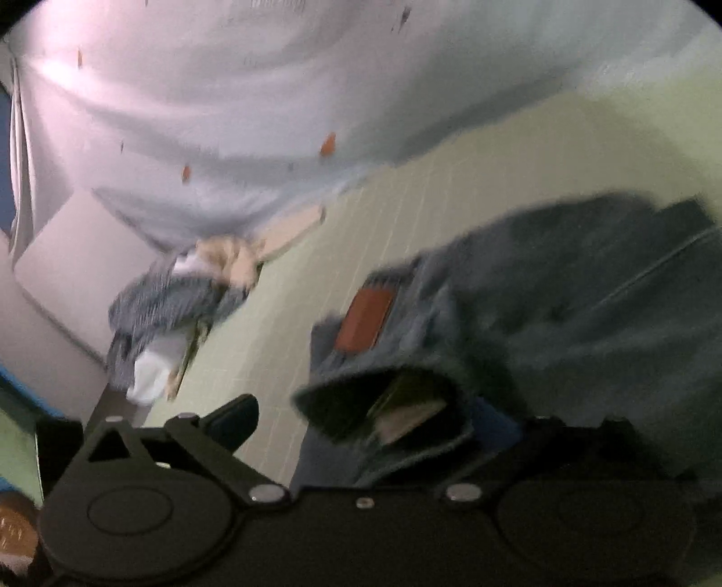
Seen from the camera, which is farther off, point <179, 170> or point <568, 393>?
point <179, 170>

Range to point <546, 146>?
13.9 in

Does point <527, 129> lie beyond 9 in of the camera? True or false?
true

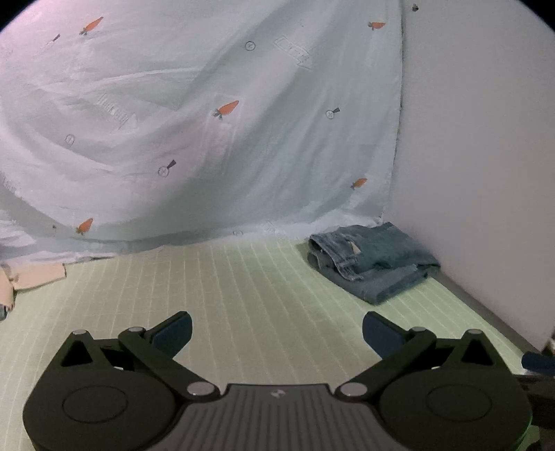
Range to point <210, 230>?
27.2 in

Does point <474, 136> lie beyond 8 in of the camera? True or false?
true

